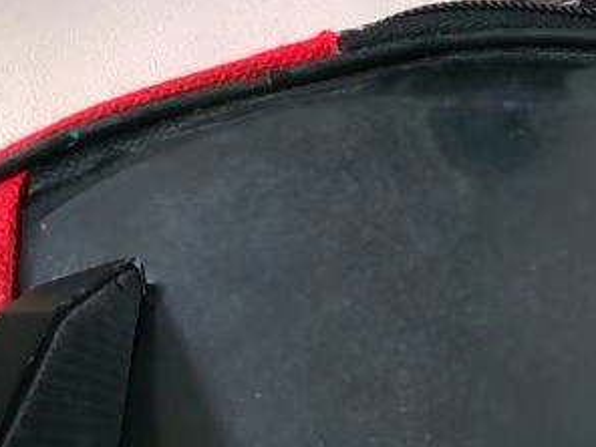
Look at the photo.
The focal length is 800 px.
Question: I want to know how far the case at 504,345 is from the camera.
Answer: about 103mm

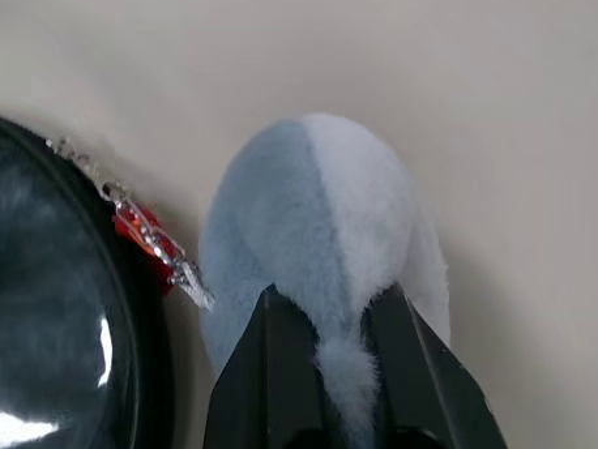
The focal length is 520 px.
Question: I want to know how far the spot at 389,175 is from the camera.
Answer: about 90mm

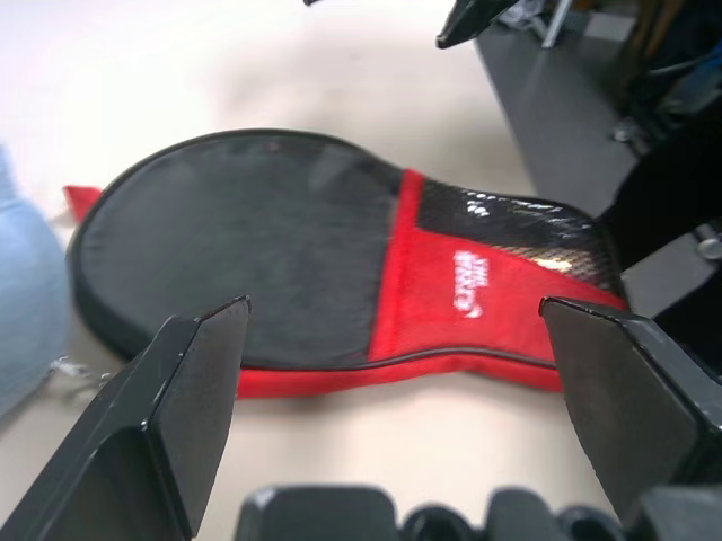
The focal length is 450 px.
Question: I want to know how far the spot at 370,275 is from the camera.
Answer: about 197mm

